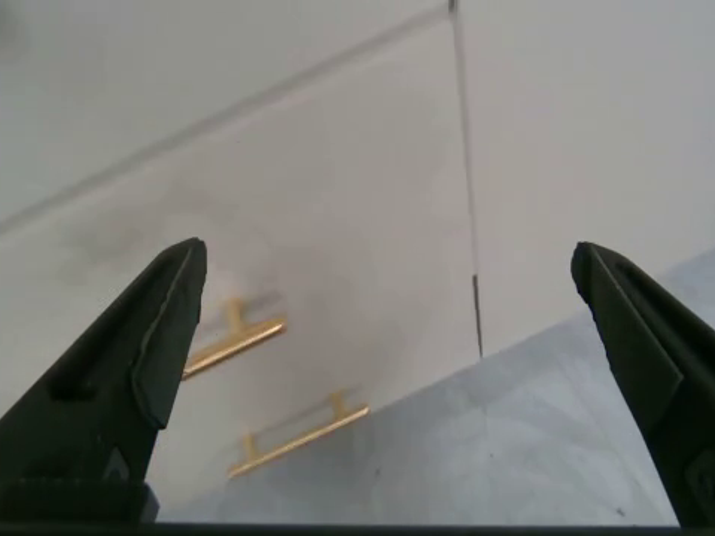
Operator: I want to know how far pixel (523, 512) is from the camera. Measure in centimeters. Format: JSON
Robot: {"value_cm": 60.9}
Operator: In the actual world, pixel (319, 361) is how far from pixel (523, 512) in centimeters? Format: JSON
Robot: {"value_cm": 37.3}
Operator: So which is further, pixel (18, 81) or pixel (307, 337)? Format: JSON
Robot: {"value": "pixel (307, 337)"}
